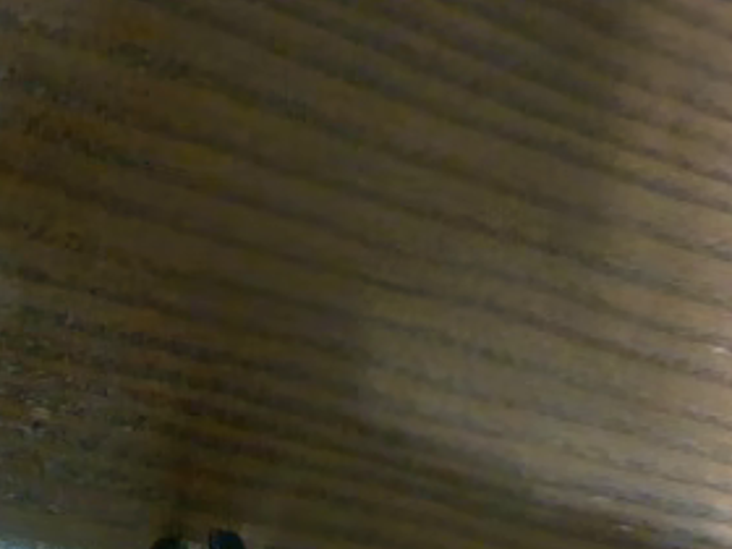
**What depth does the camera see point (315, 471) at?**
Around 0.103 metres.

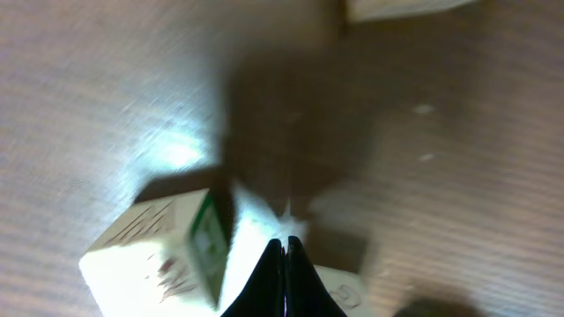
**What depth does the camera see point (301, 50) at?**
Around 0.091 metres.

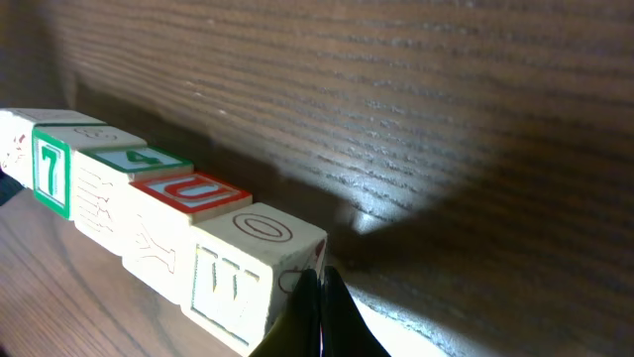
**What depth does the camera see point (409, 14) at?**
Around 0.081 metres.

